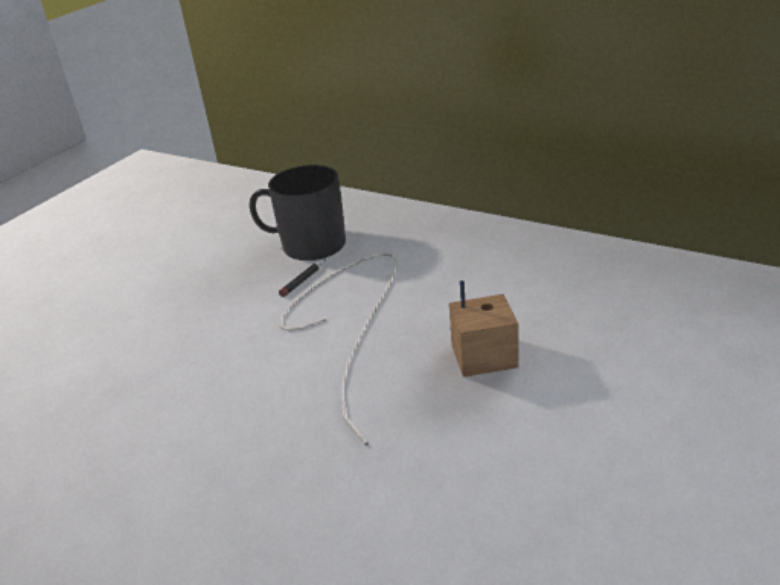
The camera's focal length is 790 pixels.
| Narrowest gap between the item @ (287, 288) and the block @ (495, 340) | 24.8 cm |
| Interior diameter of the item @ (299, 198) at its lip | 9.2 cm |
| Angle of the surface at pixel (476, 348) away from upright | 0 degrees |
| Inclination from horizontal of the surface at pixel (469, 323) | 2 degrees |
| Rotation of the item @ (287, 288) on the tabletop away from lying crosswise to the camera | 56 degrees |
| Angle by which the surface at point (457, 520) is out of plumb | 90 degrees |
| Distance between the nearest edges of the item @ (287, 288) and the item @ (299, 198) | 1.1 cm |
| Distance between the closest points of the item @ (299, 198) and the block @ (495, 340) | 27.5 cm |
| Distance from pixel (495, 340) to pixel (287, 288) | 32.2 cm |
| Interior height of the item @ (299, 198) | 10.0 cm |
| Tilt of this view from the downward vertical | 56 degrees |
